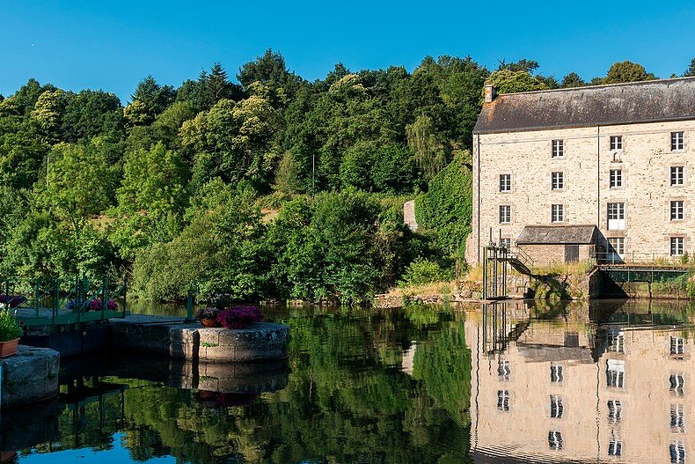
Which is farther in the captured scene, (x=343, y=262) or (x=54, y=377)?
(x=343, y=262)

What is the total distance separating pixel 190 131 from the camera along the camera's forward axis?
2553 inches

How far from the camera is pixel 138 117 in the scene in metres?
75.1

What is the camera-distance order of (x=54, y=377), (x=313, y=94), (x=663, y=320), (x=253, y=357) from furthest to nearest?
(x=313, y=94)
(x=663, y=320)
(x=253, y=357)
(x=54, y=377)

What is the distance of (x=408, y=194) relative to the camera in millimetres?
51109

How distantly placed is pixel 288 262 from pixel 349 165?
17.3 metres

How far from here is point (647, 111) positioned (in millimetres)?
39093

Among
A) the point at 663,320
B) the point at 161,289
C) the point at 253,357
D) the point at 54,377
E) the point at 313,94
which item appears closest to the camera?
the point at 54,377

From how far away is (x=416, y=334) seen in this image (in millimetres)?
23240

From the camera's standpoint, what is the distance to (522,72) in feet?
215

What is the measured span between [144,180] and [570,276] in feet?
89.7

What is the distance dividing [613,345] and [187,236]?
2292 cm

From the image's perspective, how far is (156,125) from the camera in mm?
68546

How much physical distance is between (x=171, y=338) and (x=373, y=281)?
20.0 m

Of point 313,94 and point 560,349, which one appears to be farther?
point 313,94

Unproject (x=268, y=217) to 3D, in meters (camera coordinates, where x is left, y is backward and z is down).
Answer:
(6.01, -52.86, -1.07)

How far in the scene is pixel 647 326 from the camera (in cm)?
2408

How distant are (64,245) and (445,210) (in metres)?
22.8

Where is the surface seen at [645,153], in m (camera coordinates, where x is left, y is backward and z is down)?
(-16.58, -38.73, -4.35)

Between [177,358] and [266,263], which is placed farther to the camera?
[266,263]

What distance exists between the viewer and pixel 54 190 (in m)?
45.4

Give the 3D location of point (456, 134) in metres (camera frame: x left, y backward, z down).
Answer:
(-9.15, -58.64, -8.22)

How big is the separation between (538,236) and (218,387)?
2762cm
